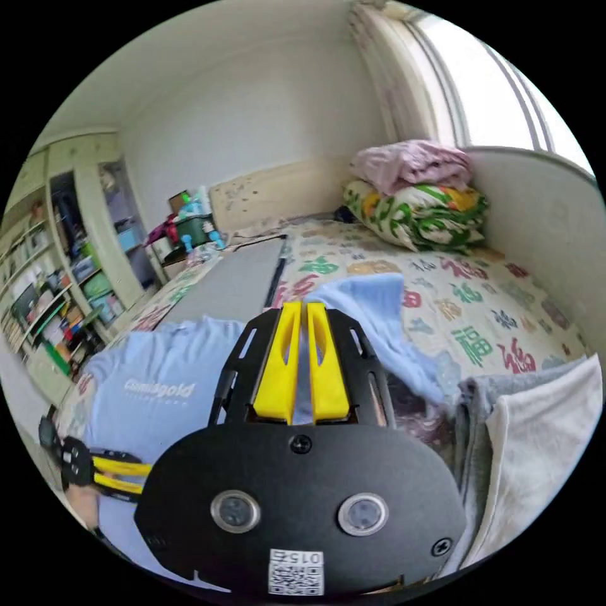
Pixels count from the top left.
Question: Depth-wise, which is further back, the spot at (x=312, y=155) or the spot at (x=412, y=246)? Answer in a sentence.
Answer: The spot at (x=312, y=155) is more distant.

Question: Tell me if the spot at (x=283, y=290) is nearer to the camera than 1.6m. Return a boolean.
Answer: true

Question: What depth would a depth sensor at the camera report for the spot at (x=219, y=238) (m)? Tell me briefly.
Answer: 2.62m from the camera.

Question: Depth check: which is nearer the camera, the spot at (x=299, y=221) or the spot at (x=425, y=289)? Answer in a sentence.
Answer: The spot at (x=425, y=289) is closer to the camera.

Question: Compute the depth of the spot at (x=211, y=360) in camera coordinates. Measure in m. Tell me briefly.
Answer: Maybe 0.70m.

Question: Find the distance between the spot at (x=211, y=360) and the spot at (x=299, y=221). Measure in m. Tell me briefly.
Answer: Roughly 2.73m.

